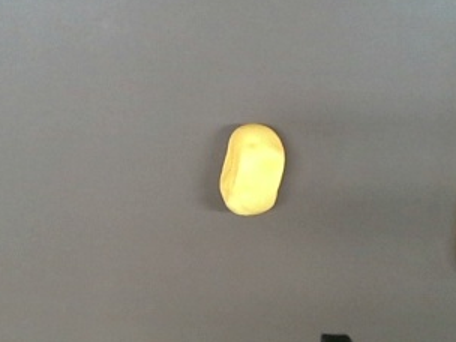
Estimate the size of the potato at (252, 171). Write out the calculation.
Actual size ≈ 9.3 cm
Opposite edges: (241, 215), (264, 125)
Size in the image = sqrt((264 - 241)^2 + (215 - 125)^2) = 93 px
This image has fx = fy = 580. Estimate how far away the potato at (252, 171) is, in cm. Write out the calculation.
Depth = focal length * actual size / size in the image = 580 * 9.3 / 93 = 58.0 cm
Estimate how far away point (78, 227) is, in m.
0.629
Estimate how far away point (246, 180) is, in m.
0.566
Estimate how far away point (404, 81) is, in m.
0.598
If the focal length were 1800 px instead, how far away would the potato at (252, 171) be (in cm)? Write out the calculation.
Depth = focal length * actual size / size in the image = 1800 * 9.3 / 93 = 180.0 cm
